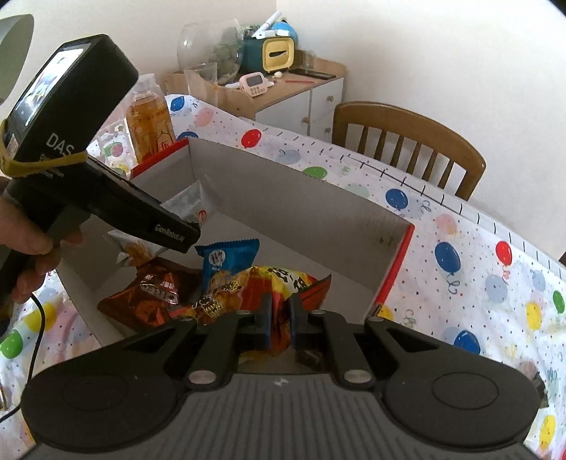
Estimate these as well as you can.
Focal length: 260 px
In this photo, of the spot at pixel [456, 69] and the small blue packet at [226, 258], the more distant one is the spot at pixel [456, 69].
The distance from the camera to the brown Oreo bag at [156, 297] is 8.6 inches.
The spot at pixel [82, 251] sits 8.9 inches from the camera.
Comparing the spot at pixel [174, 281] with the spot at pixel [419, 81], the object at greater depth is the spot at pixel [419, 81].
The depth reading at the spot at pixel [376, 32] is 28.4 inches.
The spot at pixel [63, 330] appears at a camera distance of 8.6 inches.
